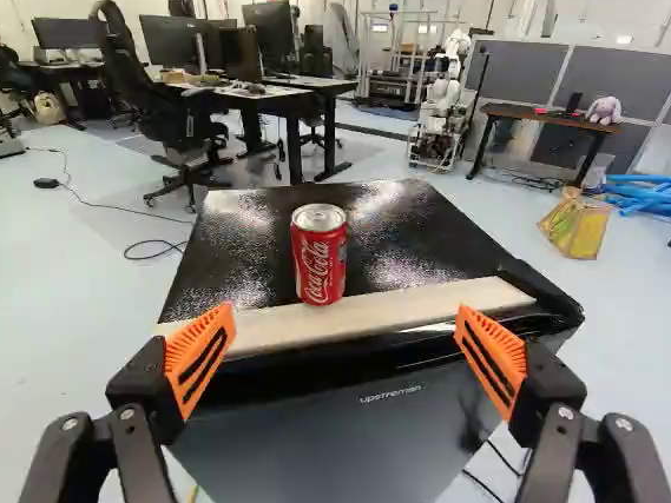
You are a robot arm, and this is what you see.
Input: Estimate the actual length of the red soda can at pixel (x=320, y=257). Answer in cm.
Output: 11 cm
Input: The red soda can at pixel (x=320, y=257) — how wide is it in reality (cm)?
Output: 5 cm
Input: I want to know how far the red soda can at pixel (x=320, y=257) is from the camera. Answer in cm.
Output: 28 cm
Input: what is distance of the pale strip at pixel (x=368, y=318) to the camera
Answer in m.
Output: 0.31 m
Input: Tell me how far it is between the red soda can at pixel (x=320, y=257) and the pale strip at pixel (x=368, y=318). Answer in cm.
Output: 9 cm
